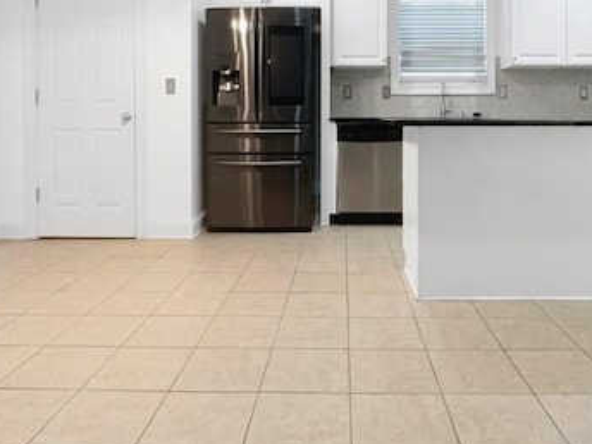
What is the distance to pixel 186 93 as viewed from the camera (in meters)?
4.80

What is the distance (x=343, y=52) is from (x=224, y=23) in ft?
3.74

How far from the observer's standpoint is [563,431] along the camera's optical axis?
1.77 m

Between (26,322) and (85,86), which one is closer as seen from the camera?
(26,322)

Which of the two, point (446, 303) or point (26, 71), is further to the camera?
point (26, 71)

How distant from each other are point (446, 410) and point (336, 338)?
0.73 metres

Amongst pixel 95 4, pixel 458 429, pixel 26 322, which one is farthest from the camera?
pixel 95 4

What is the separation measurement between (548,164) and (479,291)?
2.25 feet

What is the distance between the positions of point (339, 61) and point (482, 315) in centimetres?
328

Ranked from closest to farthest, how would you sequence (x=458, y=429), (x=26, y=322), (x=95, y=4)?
(x=458, y=429), (x=26, y=322), (x=95, y=4)

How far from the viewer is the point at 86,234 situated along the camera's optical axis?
4966 mm

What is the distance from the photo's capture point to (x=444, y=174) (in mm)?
3000

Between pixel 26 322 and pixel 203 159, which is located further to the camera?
pixel 203 159

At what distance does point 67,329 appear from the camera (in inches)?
109

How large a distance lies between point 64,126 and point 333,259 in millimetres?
2320

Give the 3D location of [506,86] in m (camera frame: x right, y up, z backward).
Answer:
(1.96, 1.25, -5.81)

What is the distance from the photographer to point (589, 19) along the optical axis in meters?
5.32

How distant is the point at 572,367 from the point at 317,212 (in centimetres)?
335

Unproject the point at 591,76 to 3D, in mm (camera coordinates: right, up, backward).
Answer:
(2706, 1334, -5703)

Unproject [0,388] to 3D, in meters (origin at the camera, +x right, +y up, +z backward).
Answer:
(-0.95, -0.53, -2.15)

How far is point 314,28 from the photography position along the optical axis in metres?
5.00

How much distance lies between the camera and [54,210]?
4.96m

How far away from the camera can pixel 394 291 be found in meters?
3.28
